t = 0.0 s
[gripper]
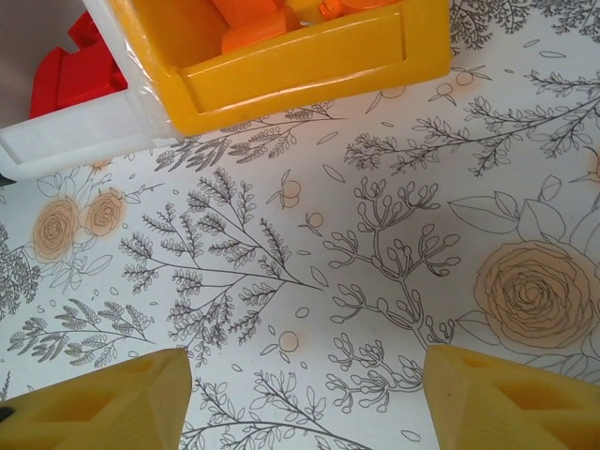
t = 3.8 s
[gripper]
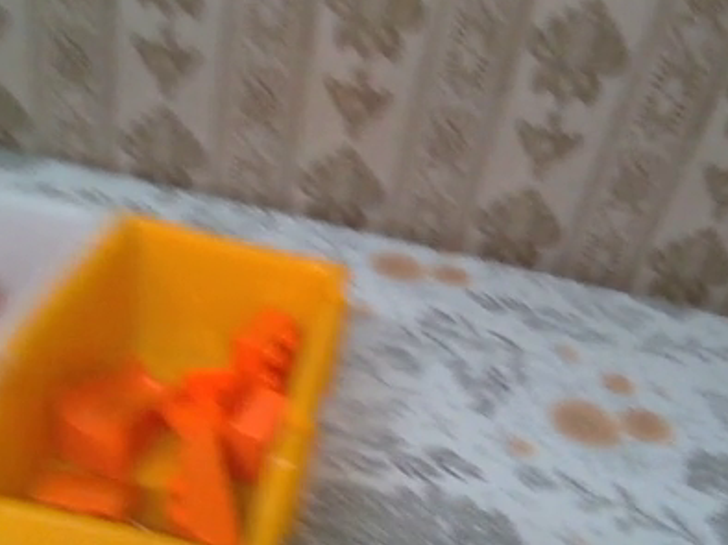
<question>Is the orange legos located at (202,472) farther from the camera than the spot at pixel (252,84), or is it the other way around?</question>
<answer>The spot at pixel (252,84).</answer>
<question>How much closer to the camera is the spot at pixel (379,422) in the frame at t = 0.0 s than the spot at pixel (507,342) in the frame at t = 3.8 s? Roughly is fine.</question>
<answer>13 in.</answer>
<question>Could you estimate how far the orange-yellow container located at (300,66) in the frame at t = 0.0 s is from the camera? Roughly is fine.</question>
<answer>Approx. 6 in.</answer>
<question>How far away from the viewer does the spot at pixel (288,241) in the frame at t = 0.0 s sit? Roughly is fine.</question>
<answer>Approx. 7 in.</answer>
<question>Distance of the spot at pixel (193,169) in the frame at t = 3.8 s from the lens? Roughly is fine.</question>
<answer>Approx. 23 in.</answer>
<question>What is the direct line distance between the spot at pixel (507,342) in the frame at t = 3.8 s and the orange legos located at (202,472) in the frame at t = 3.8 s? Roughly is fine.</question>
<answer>Approx. 10 in.</answer>
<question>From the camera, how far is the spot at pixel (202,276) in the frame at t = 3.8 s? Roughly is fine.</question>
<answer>Approx. 14 in.</answer>
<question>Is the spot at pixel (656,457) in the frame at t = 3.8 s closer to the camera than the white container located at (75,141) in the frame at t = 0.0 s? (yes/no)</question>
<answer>No.</answer>
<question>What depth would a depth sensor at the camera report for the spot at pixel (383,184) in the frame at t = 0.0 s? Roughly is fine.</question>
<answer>Approx. 6 in.</answer>
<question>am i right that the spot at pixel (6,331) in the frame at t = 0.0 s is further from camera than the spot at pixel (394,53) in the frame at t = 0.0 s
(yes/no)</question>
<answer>Yes.</answer>
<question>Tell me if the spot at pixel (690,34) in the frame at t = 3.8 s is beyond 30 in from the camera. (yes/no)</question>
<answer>No.</answer>
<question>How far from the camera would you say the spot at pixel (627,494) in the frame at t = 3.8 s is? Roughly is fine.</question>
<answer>Approx. 15 in.</answer>
